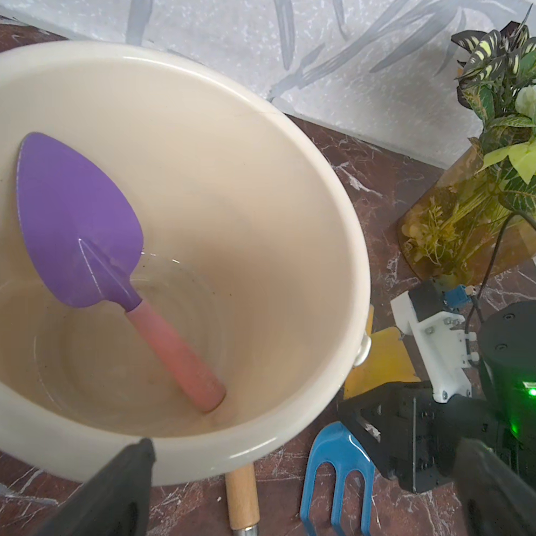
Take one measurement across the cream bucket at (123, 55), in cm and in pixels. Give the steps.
Physical size ~ 20.8 cm
Edge pixels: (16, 457), (207, 68)
Size in pixels = sqrt((207 - 16)**2 + (457 - 68)**2) = 433 px
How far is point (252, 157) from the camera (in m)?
0.262
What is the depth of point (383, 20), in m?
0.517
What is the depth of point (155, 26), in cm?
47.2
